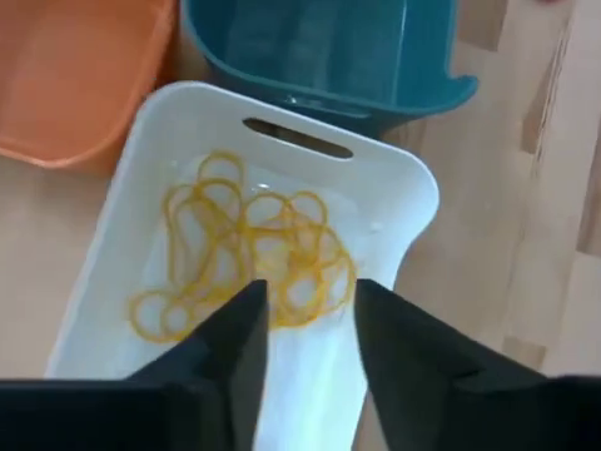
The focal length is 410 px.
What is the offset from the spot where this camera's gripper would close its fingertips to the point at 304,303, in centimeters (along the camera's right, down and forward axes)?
(-0.2, 2.8, 13.9)

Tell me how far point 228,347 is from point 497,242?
0.851 ft

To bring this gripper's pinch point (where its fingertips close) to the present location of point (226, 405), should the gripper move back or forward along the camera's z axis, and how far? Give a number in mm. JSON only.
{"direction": "back", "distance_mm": 54}

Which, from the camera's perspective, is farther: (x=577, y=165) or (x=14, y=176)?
(x=577, y=165)

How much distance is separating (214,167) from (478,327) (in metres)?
0.200

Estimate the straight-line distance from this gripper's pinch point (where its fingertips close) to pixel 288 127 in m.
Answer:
0.105

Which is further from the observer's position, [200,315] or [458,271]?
[458,271]

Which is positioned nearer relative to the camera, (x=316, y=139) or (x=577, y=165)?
(x=316, y=139)

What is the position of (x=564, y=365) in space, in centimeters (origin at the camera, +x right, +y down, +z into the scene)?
(17.7, 9.4, 27.9)

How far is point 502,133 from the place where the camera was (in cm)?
29.1

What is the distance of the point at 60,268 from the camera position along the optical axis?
0.230 m

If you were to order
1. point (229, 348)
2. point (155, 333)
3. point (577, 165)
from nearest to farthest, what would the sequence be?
point (229, 348)
point (155, 333)
point (577, 165)

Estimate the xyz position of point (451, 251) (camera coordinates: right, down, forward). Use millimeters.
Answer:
(100, 17, 275)

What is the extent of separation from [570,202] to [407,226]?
165 millimetres

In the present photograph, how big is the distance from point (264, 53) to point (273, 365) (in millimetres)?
197

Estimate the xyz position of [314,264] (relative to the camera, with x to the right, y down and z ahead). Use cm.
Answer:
(0.9, 2.5, 25.3)

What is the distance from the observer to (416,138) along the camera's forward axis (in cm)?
28.0

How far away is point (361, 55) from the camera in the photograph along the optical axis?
0.909ft

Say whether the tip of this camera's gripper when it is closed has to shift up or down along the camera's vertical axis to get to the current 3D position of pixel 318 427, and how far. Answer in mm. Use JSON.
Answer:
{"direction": "down", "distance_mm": 97}

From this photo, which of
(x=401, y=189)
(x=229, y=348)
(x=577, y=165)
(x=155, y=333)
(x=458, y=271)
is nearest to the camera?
(x=229, y=348)

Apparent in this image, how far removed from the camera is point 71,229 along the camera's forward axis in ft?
0.767

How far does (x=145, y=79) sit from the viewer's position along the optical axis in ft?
0.568

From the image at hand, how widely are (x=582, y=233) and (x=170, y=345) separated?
288mm

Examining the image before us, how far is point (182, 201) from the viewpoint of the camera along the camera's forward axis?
244mm

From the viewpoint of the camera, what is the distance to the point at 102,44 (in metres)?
0.247

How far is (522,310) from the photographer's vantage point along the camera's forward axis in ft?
0.914

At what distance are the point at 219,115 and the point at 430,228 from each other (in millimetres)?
158
